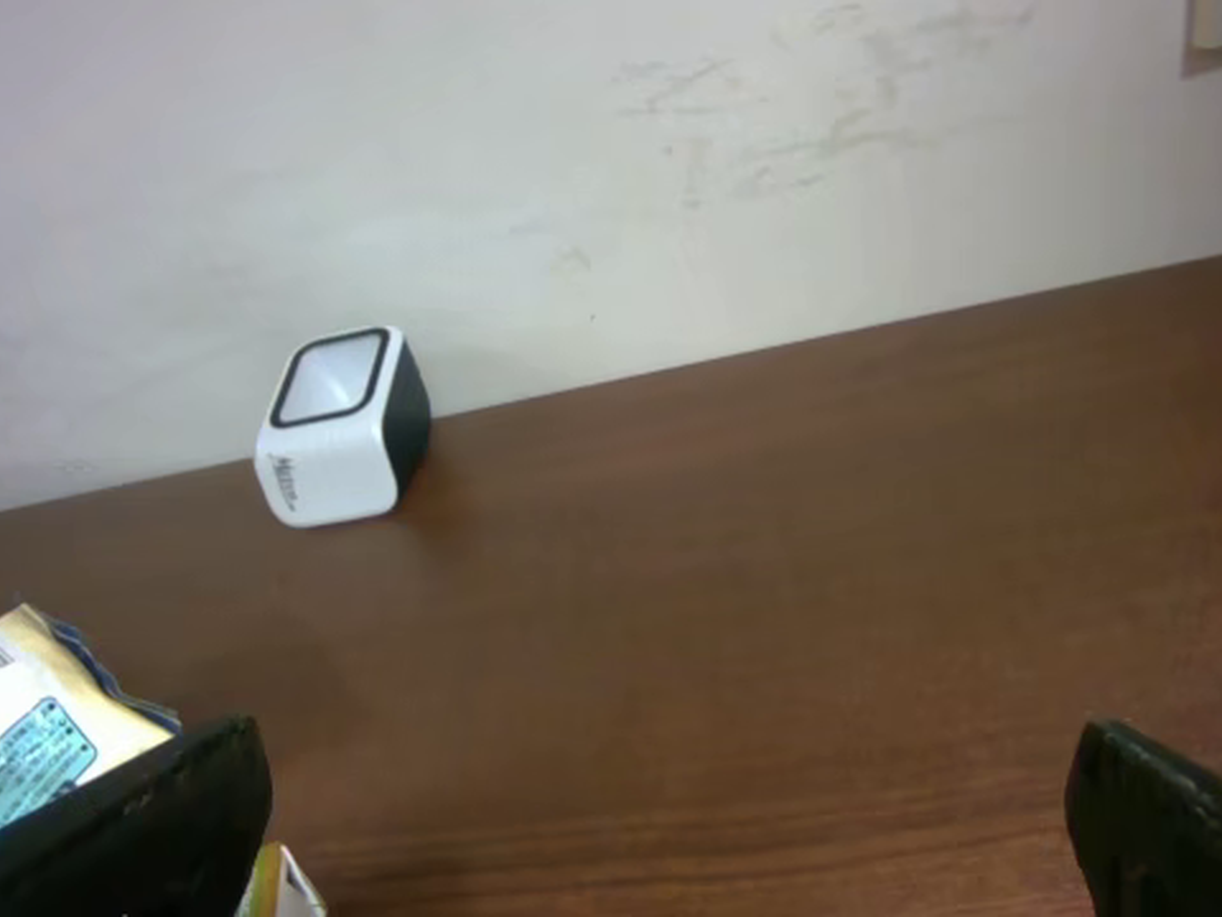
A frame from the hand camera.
**Guess how far the small white cube scanner is from the lens. (in cm) Tell me briefly.**
The range from the camera to the small white cube scanner is 51.1 centimetres.

**Estimate the small white cube scanner's real width, not how big it looks in the image. (in cm) Tell me briefly.**
The true width of the small white cube scanner is 11.5 centimetres.

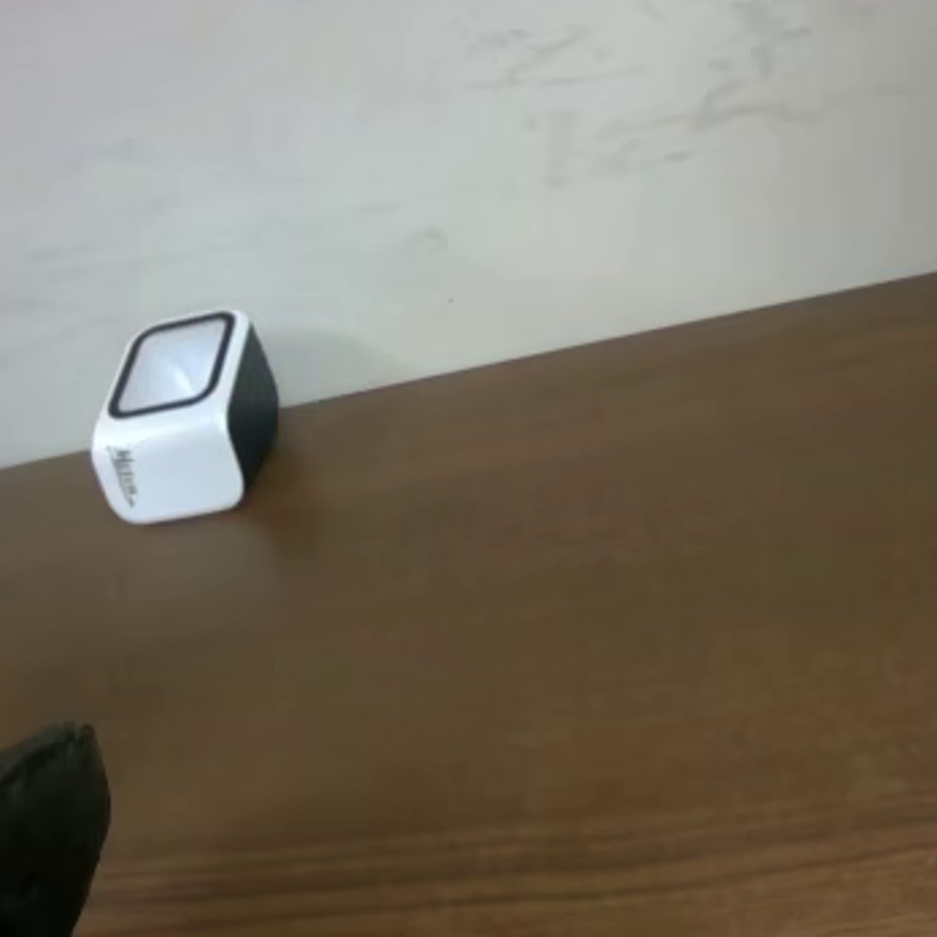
**Guess how far the small white cube scanner is from the lens. (in cm) Tell me briefly.**
The range from the camera to the small white cube scanner is 51.0 centimetres.

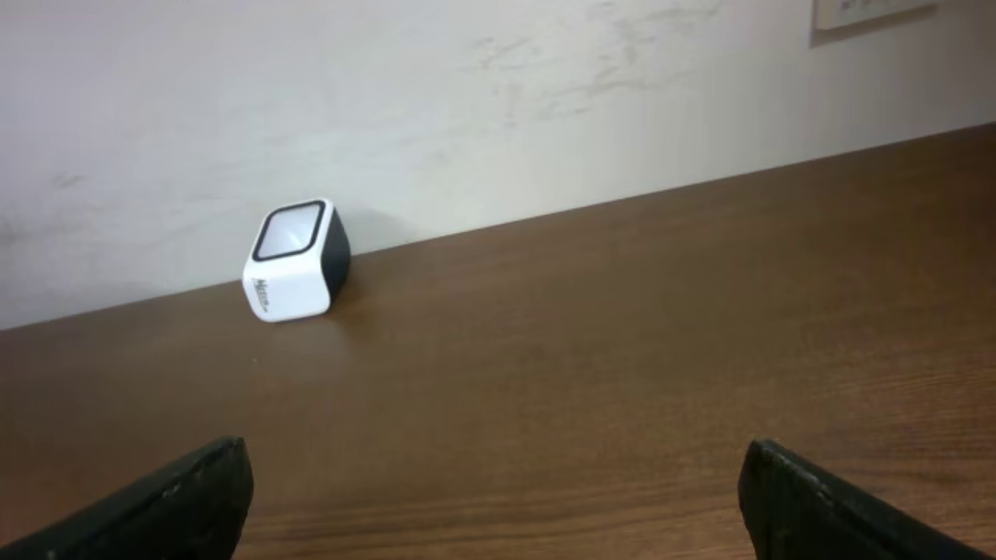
**Guess how far the small white cube scanner is from the lens. (in cm) Tell me briefly.**
The range from the camera to the small white cube scanner is 51.1 centimetres.

